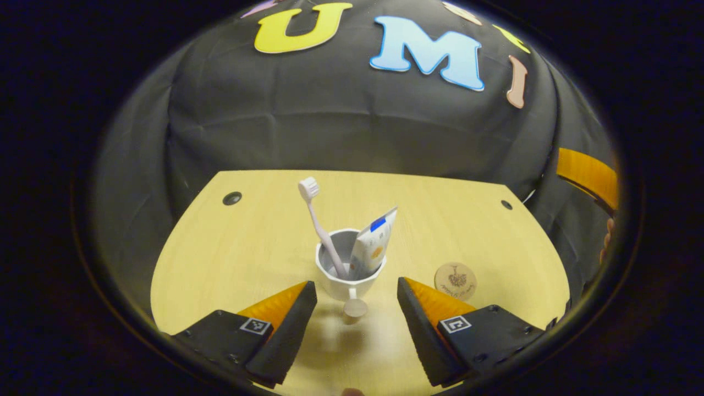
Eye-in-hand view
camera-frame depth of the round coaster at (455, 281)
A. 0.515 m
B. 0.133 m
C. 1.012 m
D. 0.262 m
D. 0.262 m
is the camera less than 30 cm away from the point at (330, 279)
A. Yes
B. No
A. Yes
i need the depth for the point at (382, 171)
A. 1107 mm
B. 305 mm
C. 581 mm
C. 581 mm
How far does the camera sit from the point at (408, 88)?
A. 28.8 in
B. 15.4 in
B. 15.4 in
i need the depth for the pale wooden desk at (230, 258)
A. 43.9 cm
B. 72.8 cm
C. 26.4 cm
C. 26.4 cm
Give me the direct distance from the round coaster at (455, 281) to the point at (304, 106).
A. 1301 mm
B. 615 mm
B. 615 mm
